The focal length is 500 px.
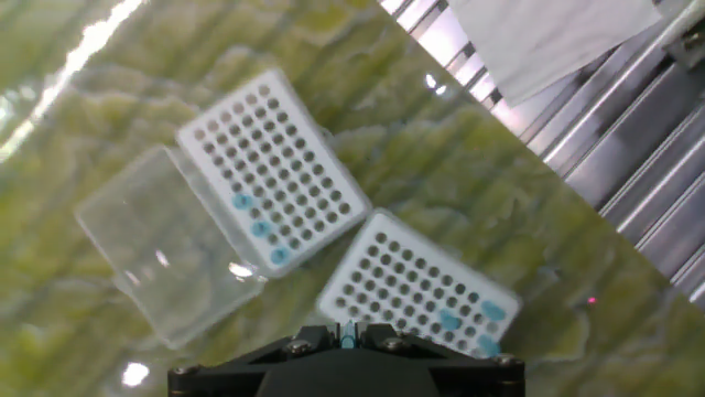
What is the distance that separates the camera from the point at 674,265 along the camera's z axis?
0.390 meters

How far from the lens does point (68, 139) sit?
1.282 ft

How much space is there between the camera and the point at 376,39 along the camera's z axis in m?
0.388

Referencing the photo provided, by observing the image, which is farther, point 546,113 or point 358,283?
point 546,113

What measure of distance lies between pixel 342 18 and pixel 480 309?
240 millimetres

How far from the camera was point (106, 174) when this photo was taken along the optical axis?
391mm

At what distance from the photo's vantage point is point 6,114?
39.0 centimetres

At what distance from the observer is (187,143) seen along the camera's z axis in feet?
1.093

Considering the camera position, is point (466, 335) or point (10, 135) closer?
point (466, 335)

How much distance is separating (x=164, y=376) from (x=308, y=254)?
0.542 feet

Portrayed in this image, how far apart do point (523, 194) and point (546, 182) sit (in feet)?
0.066

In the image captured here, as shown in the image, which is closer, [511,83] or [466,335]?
[466,335]

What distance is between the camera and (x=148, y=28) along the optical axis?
38.9 centimetres

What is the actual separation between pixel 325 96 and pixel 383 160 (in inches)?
2.67

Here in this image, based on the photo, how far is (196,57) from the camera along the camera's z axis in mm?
389

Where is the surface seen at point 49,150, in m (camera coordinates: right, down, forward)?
(-0.240, -0.034, 0.391)

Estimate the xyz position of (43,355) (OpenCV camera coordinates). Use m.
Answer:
(-0.247, 0.128, 0.395)

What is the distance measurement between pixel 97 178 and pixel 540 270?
35.4cm

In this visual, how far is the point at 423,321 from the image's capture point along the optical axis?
0.335 m

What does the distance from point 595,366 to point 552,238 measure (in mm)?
106

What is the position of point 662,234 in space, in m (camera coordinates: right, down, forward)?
(0.240, 0.032, 0.391)
